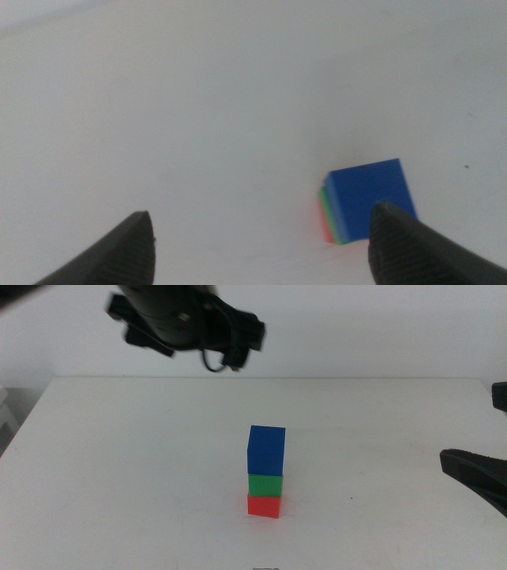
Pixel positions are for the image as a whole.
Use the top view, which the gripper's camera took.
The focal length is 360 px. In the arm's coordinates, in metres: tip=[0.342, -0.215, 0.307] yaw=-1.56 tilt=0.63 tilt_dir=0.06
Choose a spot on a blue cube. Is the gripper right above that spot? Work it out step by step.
Blue cube: pixel (371, 192)
Spot straight below the gripper: (270, 237)
Error right in the picture ~ 0.072 m
Error up in the picture ~ 0.029 m
Picture right, in the arm's axes = (cos(yaw), sin(yaw)) = (cos(-1.56), sin(-1.56)) = (0.011, -1.000)
Picture up, in the arm's axes = (-sin(yaw), cos(yaw)) = (1.000, 0.011)
Move = error right * picture right + error up * picture up = 0.072 * (0.011, -1.000) + 0.029 * (1.000, 0.011) = (0.030, -0.072) m
Target = tip + move = (0.342, -0.215) + (0.030, -0.072) = (0.372, -0.287) m
Distance to move = sqrt(0.030**2 + (-0.072)**2) = 0.078 m
Lined up (within 0.02 m)? 0.078 >= 0.02, so no
